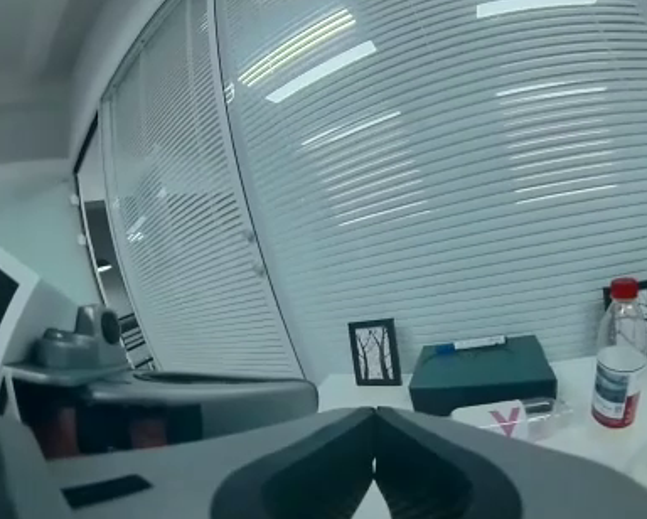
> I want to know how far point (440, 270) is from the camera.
Around 483 millimeters
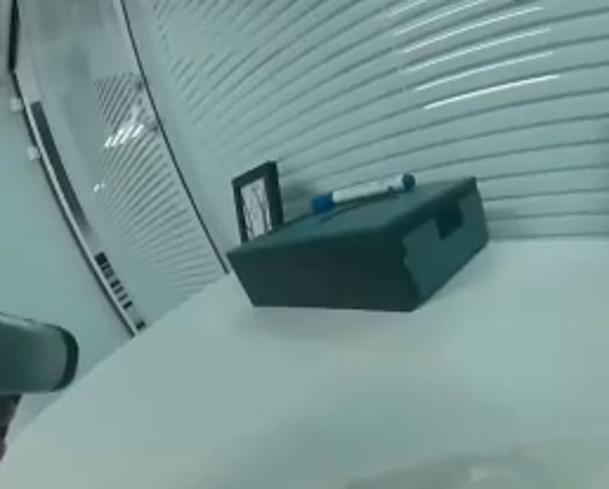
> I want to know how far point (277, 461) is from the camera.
Around 174 millimeters
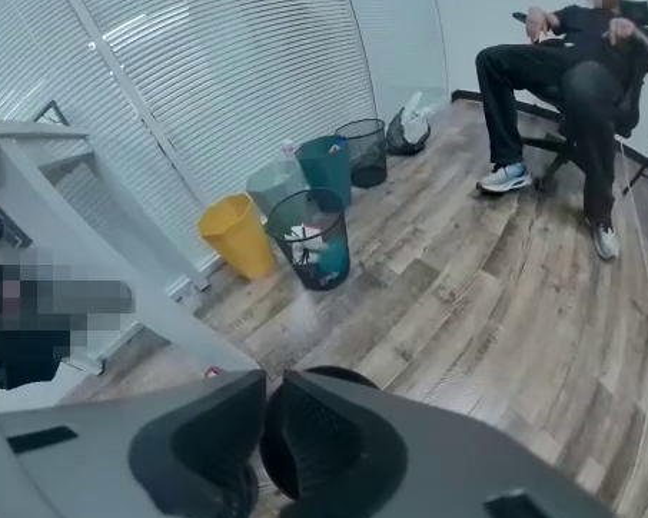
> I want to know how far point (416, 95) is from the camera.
Around 1023 millimeters
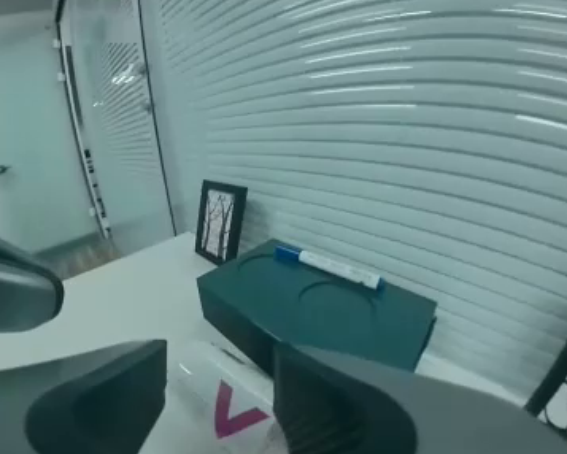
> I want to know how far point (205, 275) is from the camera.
Around 290 millimeters
